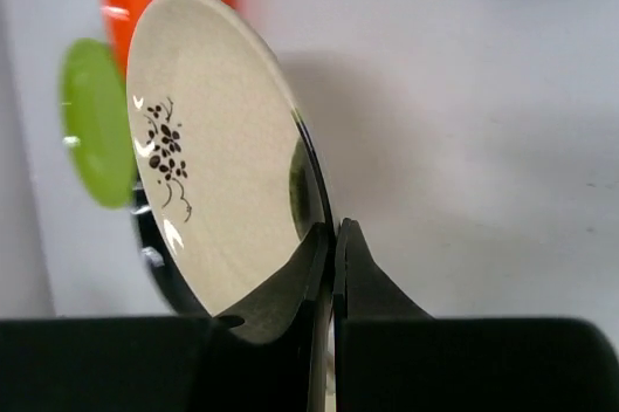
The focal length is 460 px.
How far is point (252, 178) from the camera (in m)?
0.184
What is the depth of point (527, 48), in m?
0.185
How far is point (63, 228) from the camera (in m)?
0.616
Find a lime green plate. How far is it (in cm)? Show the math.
Location: (93, 93)
Edges: (84, 38), (106, 207)
Span in pixels = sqrt((106 - 84)**2 + (207 - 38)**2) = 170 px
Physical span ~ 16.8 cm
Distance = focal length * physical span / span in pixels = 460 * 16.8 / 170 = 45.5 cm
